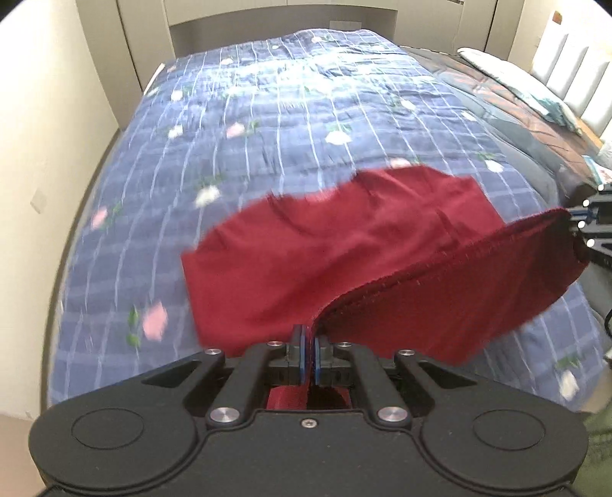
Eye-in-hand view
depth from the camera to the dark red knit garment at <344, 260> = 39.7 cm.
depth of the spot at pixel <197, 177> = 50.4 cm.
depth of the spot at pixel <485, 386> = 6.7 cm.
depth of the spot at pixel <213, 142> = 56.2 cm.
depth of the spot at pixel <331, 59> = 80.8 cm.
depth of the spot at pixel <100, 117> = 129.0 cm.
